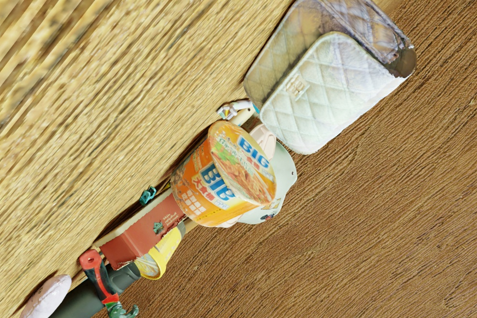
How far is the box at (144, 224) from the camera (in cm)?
74.2
